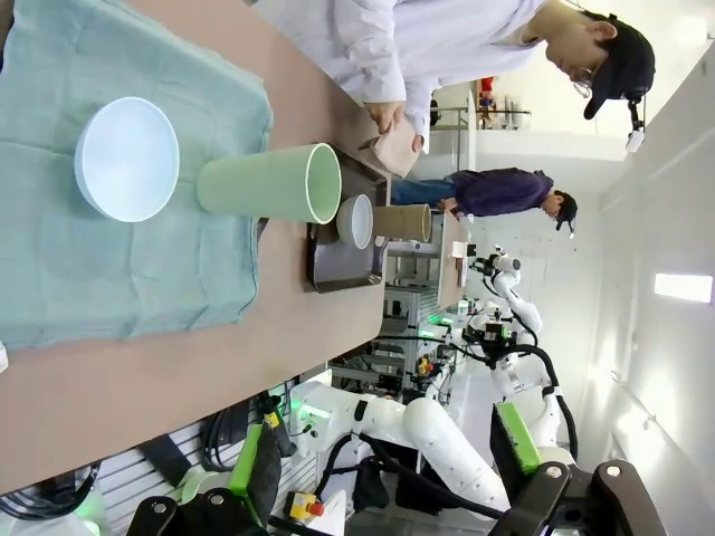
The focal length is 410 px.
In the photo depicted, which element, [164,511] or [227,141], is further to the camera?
[227,141]

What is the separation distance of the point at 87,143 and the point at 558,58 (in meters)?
0.83

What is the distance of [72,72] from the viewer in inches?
11.04

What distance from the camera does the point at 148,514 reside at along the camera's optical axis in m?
0.08

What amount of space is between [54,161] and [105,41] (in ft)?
0.42

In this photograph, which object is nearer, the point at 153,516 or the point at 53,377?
the point at 153,516

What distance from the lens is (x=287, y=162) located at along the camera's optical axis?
15.75 inches

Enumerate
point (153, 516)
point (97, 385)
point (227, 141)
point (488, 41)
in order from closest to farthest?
point (153, 516) → point (97, 385) → point (227, 141) → point (488, 41)

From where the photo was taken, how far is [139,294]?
394 mm

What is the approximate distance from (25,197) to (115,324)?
0.533ft

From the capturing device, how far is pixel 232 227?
0.53 meters

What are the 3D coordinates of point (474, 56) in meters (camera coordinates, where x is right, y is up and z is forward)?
(0.257, 0.463, 0.740)

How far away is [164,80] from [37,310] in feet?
0.89

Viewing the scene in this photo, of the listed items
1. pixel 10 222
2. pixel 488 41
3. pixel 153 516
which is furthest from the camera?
pixel 488 41

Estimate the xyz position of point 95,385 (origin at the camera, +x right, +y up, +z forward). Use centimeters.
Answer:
(-27.4, -11.7, 36.3)

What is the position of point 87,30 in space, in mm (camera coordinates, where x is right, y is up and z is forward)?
(-249, 231, 272)

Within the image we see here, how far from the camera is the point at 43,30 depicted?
0.23 m

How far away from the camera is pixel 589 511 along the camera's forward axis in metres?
0.08

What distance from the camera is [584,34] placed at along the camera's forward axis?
600mm

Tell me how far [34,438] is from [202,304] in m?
0.26

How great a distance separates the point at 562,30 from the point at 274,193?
677mm

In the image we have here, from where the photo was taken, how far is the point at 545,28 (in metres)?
0.65
